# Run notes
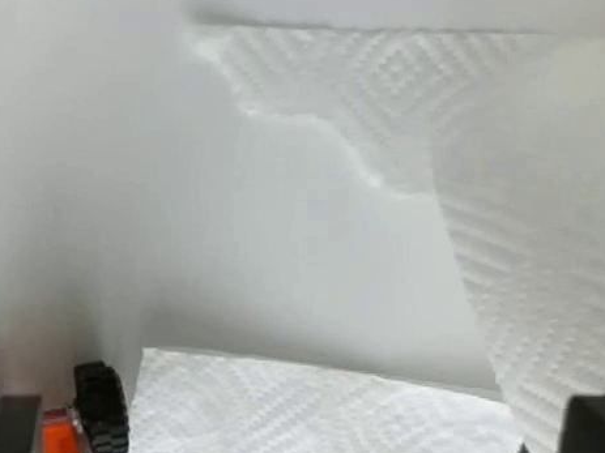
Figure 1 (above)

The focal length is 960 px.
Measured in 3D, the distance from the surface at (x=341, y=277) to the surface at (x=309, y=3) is 9.3 centimetres.
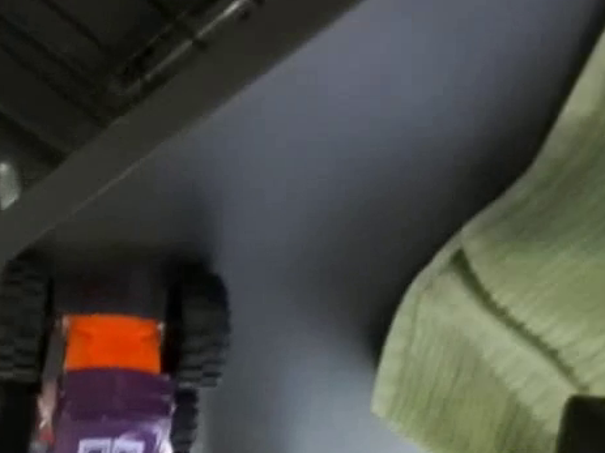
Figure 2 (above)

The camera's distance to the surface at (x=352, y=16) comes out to 17.7 centimetres.
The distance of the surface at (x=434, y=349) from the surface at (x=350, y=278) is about 2.7 centimetres.
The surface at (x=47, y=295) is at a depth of 21.8 centimetres.
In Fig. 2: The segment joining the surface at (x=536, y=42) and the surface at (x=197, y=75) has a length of 6.3 centimetres.
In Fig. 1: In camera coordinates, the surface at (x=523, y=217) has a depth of 31.7 centimetres.
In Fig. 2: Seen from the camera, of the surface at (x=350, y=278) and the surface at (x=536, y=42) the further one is the surface at (x=350, y=278).
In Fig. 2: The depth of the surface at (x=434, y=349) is 24.0 centimetres.
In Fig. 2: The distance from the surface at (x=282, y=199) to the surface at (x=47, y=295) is 5.9 centimetres.
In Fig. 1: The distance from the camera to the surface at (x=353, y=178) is 34.1 centimetres.
